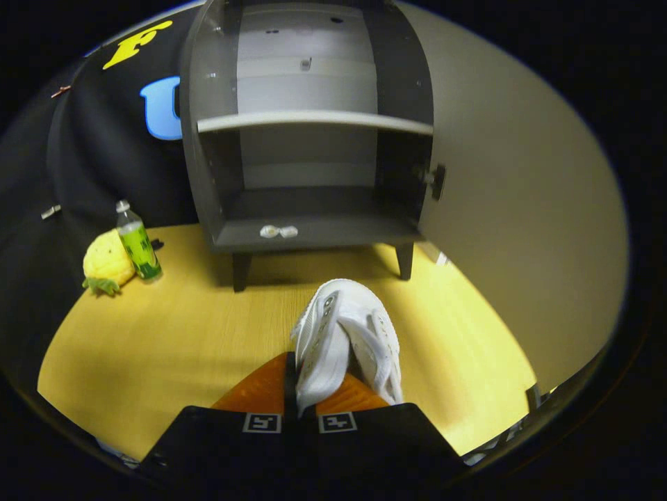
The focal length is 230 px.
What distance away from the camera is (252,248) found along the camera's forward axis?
30.7 cm

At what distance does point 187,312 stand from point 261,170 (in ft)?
1.353

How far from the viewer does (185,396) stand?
189mm

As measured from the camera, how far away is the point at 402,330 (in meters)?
0.327

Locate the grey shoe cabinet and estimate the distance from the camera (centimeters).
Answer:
(309, 216), 39.5 centimeters

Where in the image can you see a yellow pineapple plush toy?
(108,262)

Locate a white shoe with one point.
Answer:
(346, 337)

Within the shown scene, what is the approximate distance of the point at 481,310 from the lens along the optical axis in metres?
0.365

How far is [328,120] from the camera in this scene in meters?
0.238

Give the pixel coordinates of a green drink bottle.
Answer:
[138,242]

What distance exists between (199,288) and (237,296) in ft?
0.283

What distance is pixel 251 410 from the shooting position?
6.6cm

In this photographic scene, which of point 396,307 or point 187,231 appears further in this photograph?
point 187,231

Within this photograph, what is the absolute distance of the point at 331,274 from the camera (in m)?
0.436

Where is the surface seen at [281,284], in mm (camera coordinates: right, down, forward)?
(-94, 72, 400)

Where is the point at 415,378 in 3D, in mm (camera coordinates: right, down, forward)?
(120, 196, 252)

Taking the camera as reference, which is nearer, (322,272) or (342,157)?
(322,272)

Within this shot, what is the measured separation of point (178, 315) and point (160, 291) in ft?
0.312

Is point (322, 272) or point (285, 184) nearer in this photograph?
point (322, 272)

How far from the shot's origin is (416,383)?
0.245m

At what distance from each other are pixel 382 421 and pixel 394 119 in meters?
0.341
